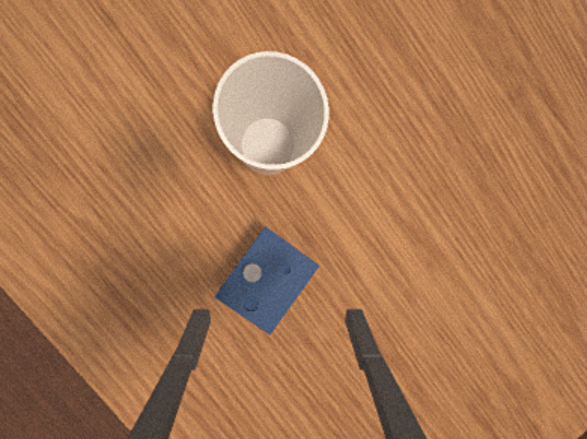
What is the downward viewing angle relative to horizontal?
82 deg
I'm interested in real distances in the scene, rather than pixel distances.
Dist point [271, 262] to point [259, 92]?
0.141 m
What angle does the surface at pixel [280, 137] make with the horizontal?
1 deg
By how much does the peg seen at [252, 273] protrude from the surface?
0.008 m
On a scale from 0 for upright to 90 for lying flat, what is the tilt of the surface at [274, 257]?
90 deg
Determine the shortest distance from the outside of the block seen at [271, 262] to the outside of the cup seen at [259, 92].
0.045 m
